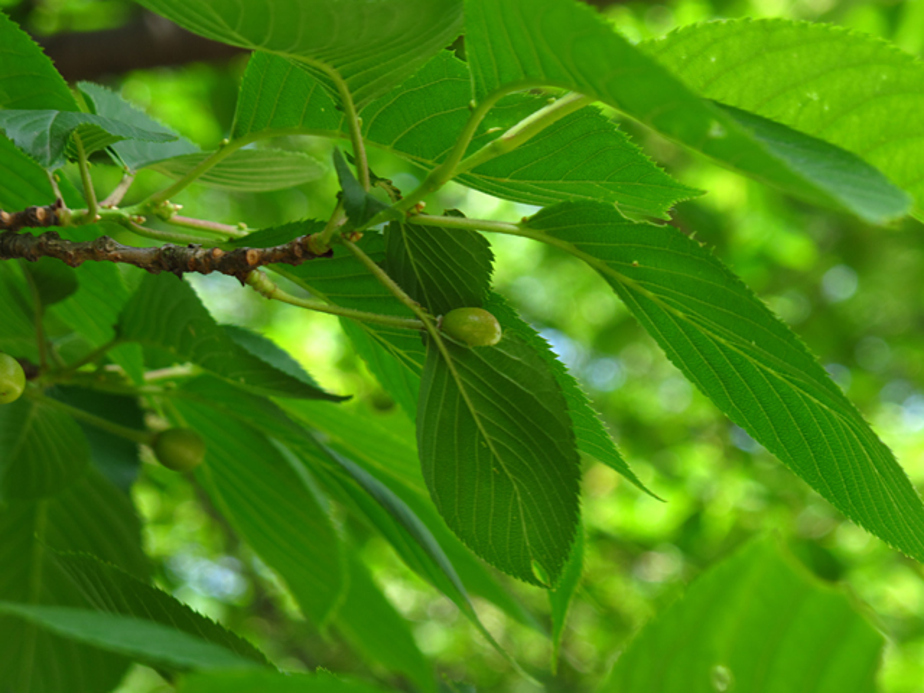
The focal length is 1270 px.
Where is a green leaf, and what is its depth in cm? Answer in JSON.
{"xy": [442, 124], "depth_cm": 22.9}
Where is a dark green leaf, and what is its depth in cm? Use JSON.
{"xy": [501, 455], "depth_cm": 22.1}
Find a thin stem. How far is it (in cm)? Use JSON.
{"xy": [327, 308], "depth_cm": 22.0}
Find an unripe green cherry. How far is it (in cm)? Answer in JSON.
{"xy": [472, 327], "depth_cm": 20.9}
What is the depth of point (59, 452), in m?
0.272
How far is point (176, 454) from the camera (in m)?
0.280
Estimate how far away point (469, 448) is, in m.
0.221
